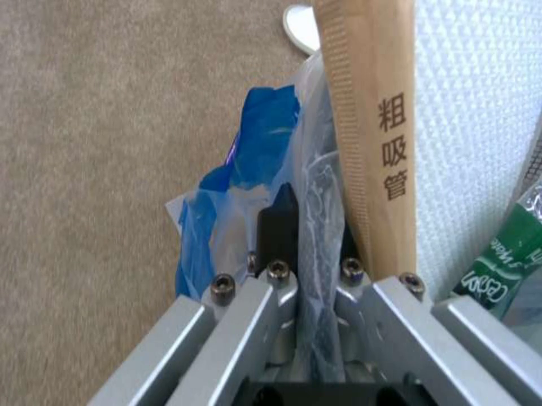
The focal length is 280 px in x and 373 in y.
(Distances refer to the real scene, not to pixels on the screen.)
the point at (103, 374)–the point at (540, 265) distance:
0.375 meters
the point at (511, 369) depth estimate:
0.063 meters
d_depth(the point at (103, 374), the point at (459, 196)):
0.173 meters
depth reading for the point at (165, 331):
0.075 meters
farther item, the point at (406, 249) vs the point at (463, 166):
The point at (463, 166)
